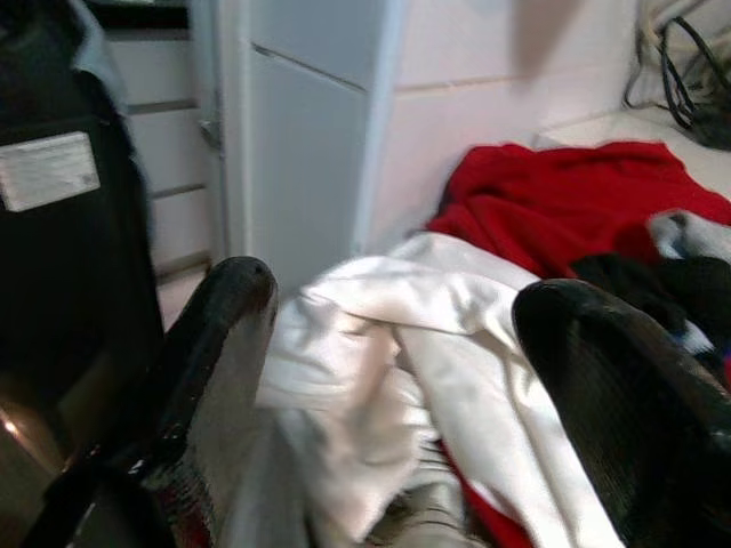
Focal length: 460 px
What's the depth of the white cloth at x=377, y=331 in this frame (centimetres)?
18.7 centimetres

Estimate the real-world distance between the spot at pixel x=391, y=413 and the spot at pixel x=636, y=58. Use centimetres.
46.3 centimetres

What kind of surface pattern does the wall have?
Large white tiles with seams

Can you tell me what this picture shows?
Two dark gripper fingers reach toward a pile of white, red and dark fabric beside a white tiled wall.

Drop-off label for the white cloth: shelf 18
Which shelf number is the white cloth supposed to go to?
Shelf 18

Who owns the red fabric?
The photo can't tell me that.

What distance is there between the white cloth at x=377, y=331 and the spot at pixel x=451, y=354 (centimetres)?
3.1 centimetres

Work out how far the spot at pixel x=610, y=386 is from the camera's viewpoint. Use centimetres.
7.2 centimetres

